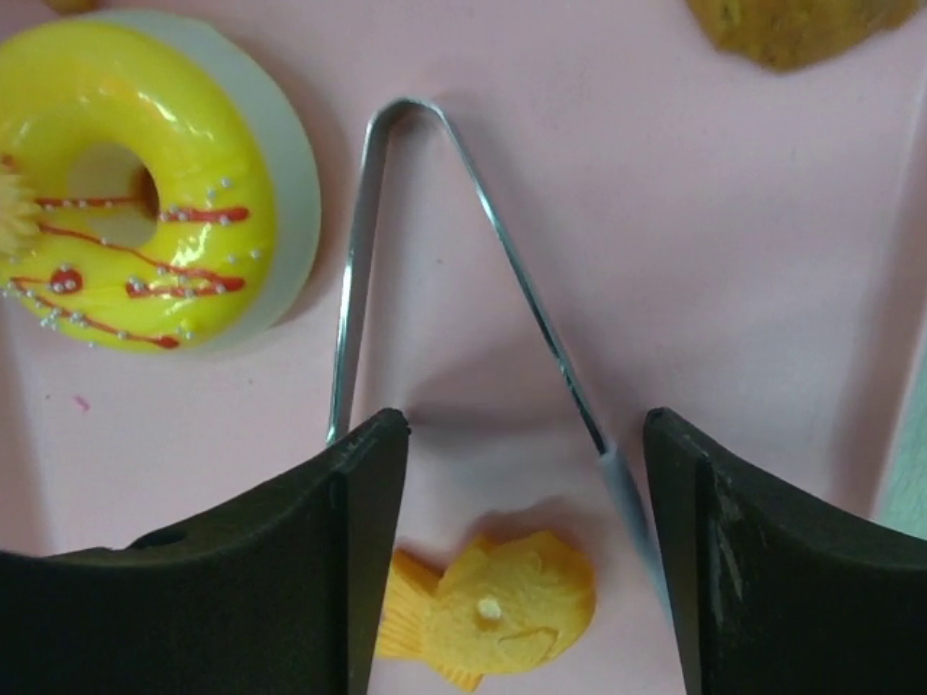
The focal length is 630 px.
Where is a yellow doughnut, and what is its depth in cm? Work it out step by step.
Position in the image: (125, 184)
Opposite edges: (36, 313), (238, 50)
Span in pixels = √((238 − 36)² + (313 − 50)²) = 332 px
Real span ≈ 6.5 cm
Depth = focal length × real span ÷ span in pixels = 630 × 6.5 ÷ 332 = 12.3 cm
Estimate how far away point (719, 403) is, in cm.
15.1
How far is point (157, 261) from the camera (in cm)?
11.8
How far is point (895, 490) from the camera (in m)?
0.16
